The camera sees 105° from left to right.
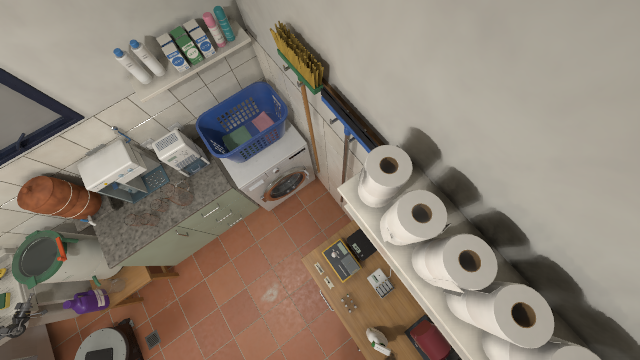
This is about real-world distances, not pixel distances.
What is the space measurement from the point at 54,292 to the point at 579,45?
2.85 m

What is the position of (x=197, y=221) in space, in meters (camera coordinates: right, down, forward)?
(-0.963, 0.326, 1.922)

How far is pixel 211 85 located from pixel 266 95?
0.37 meters

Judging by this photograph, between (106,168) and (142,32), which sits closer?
(142,32)

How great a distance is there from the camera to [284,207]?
8.407ft

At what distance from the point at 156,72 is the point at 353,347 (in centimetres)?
246.0

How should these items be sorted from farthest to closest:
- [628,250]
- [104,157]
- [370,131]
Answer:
[104,157] → [370,131] → [628,250]

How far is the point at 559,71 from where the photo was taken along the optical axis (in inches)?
12.31

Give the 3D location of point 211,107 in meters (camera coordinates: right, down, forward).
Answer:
(-0.799, -0.534, 1.800)

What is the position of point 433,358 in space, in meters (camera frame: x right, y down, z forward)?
(0.543, 0.854, 1.170)

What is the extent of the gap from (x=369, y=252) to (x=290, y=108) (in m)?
1.13

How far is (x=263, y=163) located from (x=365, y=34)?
134.4 cm

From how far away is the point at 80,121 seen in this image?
1.34 metres

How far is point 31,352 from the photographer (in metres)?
2.09

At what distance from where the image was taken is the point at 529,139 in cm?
40.0

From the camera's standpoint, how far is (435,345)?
3.824 ft

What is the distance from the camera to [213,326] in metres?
2.24

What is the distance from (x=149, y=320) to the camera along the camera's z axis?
229.5cm

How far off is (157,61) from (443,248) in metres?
1.49

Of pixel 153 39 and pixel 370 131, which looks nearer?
pixel 370 131

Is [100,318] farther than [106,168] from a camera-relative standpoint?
Yes

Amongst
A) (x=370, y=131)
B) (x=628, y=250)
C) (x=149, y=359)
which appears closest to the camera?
(x=628, y=250)

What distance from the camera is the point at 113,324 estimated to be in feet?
7.56
